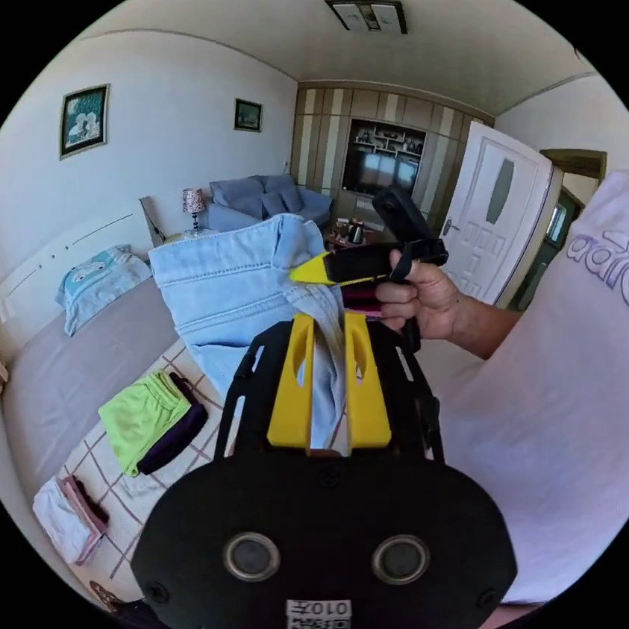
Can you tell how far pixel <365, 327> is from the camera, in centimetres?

10.8 centimetres

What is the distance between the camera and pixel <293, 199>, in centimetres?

296.5 centimetres

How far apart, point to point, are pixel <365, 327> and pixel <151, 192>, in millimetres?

2286 millimetres

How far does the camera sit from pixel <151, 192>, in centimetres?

138.6 centimetres

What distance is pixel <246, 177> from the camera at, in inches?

95.7 inches

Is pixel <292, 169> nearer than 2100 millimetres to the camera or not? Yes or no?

no

